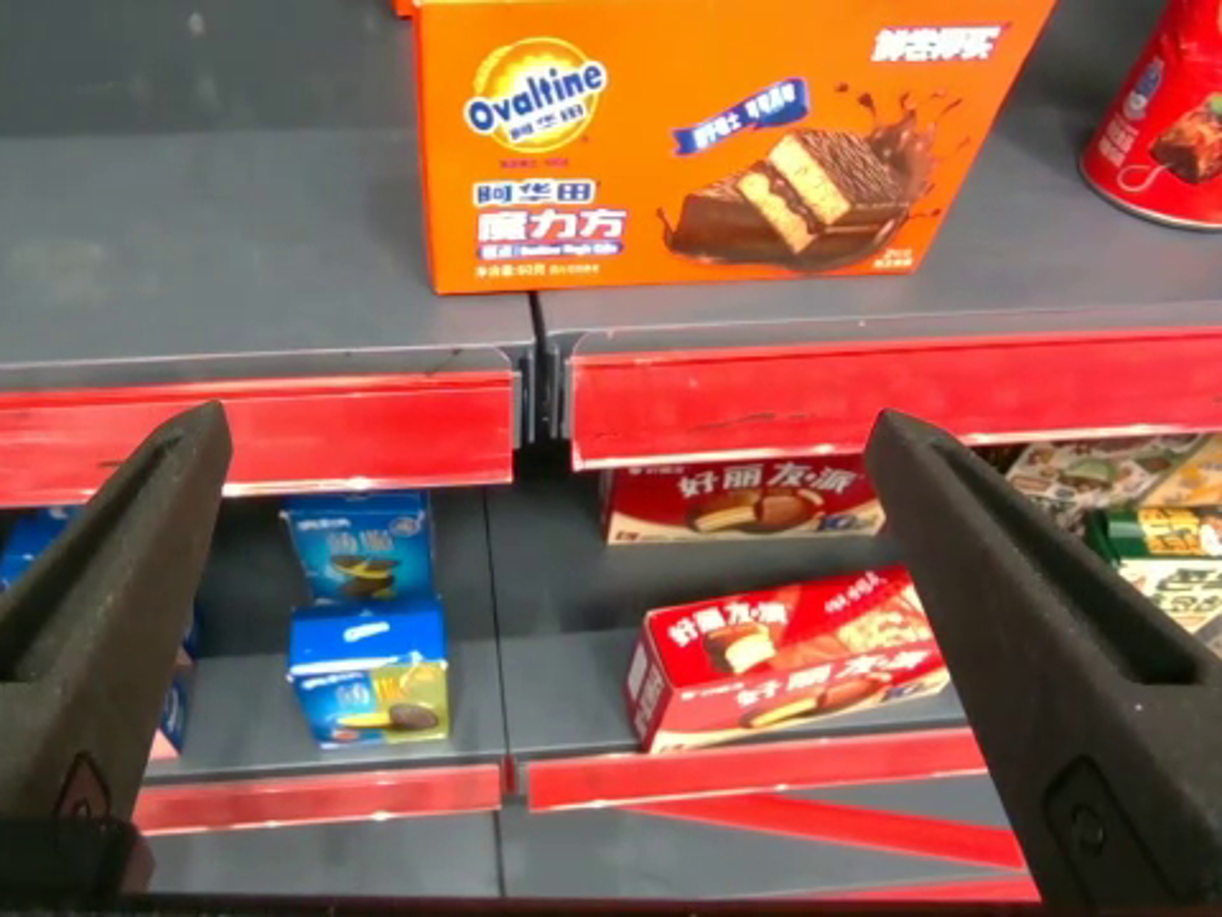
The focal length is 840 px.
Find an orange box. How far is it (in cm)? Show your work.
Pixel: (729, 141)
Edges: (421, 147), (978, 147)
Apparent span = 978 − 421 = 557 px
Real span ≈ 17.5 cm
Distance = focal length × real span / apparent span = 840 × 17.5 / 557 = 26.4 cm
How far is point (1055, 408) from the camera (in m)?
0.306
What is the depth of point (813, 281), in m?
0.305
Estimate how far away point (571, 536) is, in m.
0.662
